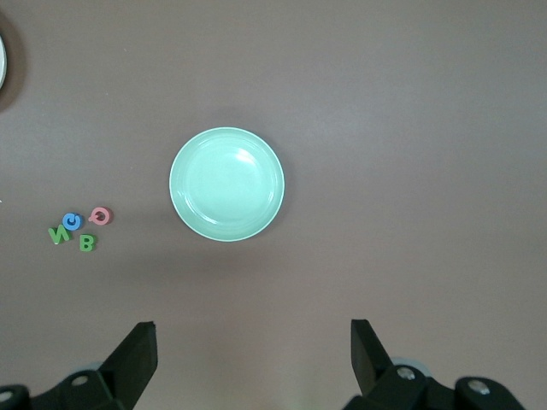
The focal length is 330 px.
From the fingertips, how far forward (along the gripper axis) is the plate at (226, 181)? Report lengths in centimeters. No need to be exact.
To be level with the plate at (226, 181), the gripper must still advance 44 centimeters.
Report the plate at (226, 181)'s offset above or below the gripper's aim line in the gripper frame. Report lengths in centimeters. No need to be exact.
The gripper's vertical error to the plate at (226, 181), expressed in its own frame, is 5 centimeters up.
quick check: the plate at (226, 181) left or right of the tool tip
Horizontally, the plate at (226, 181) is offset from the gripper to the left.
